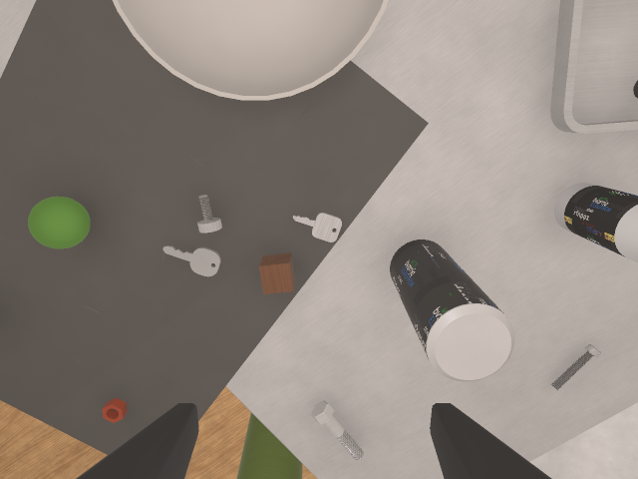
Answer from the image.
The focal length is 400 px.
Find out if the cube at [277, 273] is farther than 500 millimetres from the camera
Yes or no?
No
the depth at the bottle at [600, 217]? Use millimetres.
295
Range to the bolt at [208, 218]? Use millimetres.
338
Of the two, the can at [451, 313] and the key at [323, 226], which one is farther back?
key
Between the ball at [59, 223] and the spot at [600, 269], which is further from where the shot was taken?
spot at [600, 269]
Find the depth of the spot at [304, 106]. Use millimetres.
324
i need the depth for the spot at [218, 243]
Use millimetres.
358
